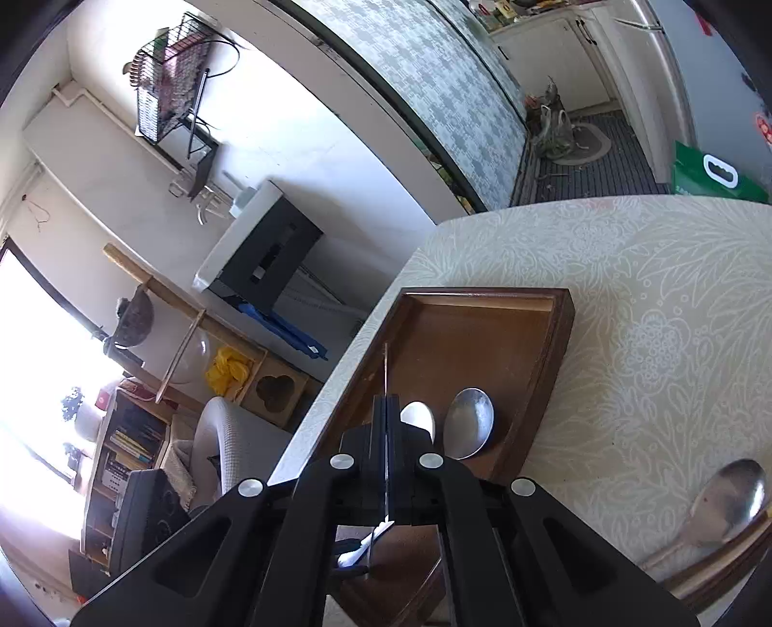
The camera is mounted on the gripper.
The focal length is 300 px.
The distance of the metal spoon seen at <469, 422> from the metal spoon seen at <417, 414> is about 38 mm.
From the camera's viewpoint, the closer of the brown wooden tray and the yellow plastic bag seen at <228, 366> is the brown wooden tray.
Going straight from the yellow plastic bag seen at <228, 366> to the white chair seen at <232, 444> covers 586 mm.
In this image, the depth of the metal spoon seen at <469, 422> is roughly 191 mm.
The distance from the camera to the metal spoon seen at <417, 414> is 204 mm.
